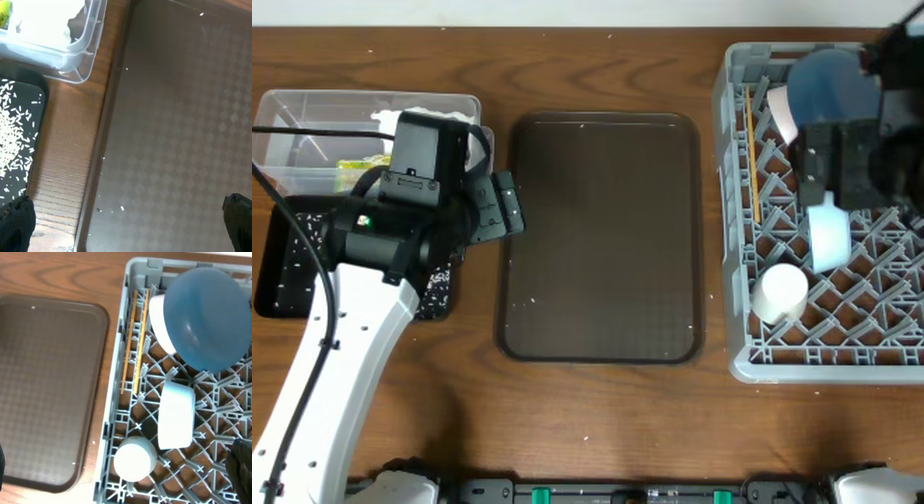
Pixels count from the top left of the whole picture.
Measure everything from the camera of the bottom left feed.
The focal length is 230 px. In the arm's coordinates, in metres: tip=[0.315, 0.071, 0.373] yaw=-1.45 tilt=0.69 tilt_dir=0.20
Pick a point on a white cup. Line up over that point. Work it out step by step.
White cup: pixel (134, 460)
Spot straight below the gripper: (124, 442)
Error right in the picture ≈ 0.017 m
Error up in the picture ≈ -0.027 m
Picture right, in the arm's axes = (cos(yaw), sin(yaw)) = (cos(-1.45), sin(-1.45)) = (0.121, -0.993)
Picture up, in the arm's axes = (-sin(yaw), cos(yaw)) = (0.993, 0.121)
Move = error right × picture right + error up × picture up = 0.017 × (0.121, -0.993) + (-0.027) × (0.993, 0.121) = (-0.025, -0.020) m
Goal = tip + move = (0.315, 0.071) + (-0.025, -0.020) = (0.290, 0.051) m
Length of the move = √((-0.025)² + (-0.020)²) = 0.032 m
Lined up before moving (within 0.02 m)? 0.032 ≥ 0.02, so no
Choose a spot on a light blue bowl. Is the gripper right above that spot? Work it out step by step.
Light blue bowl: pixel (176, 416)
Spot straight below the gripper: (124, 442)
Error right in the picture ≈ 0.081 m
Error up in the picture ≈ 0.040 m
Picture right, in the arm's axes = (cos(yaw), sin(yaw)) = (cos(-1.45), sin(-1.45)) = (0.121, -0.993)
Picture up, in the arm's axes = (-sin(yaw), cos(yaw)) = (0.993, 0.121)
Move = error right × picture right + error up × picture up = 0.081 × (0.121, -0.993) + 0.040 × (0.993, 0.121) = (0.050, -0.076) m
Goal = tip + move = (0.315, 0.071) + (0.050, -0.076) = (0.365, -0.005) m
Length of the move = √(0.050² + (-0.076)²) = 0.091 m
Lined up (within 0.02 m)? 0.091 ≥ 0.02, so no
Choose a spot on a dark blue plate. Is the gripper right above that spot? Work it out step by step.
Dark blue plate: pixel (208, 318)
Spot straight below the gripper: (124, 442)
Error right in the picture ≈ 0.141 m
Error up in the picture ≈ 0.196 m
Picture right, in the arm's axes = (cos(yaw), sin(yaw)) = (cos(-1.45), sin(-1.45)) = (0.121, -0.993)
Picture up, in the arm's axes = (-sin(yaw), cos(yaw)) = (0.993, 0.121)
Move = error right × picture right + error up × picture up = 0.141 × (0.121, -0.993) + 0.196 × (0.993, 0.121) = (0.212, -0.116) m
Goal = tip + move = (0.315, 0.071) + (0.212, -0.116) = (0.527, -0.045) m
Length of the move = √(0.212² + (-0.116)²) = 0.242 m
Lined up (within 0.02 m)? 0.242 ≥ 0.02, so no
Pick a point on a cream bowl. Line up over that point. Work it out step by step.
Cream bowl: pixel (159, 325)
Spot straight below the gripper: (124, 442)
Error right in the picture ≈ 0.064 m
Error up in the picture ≈ 0.196 m
Picture right, in the arm's axes = (cos(yaw), sin(yaw)) = (cos(-1.45), sin(-1.45)) = (0.121, -0.993)
Picture up, in the arm's axes = (-sin(yaw), cos(yaw)) = (0.993, 0.121)
Move = error right × picture right + error up × picture up = 0.064 × (0.121, -0.993) + 0.196 × (0.993, 0.121) = (0.202, -0.040) m
Goal = tip + move = (0.315, 0.071) + (0.202, -0.040) = (0.517, 0.031) m
Length of the move = √(0.202² + (-0.040)²) = 0.206 m
Lined up before moving (within 0.02 m)? 0.206 ≥ 0.02, so no
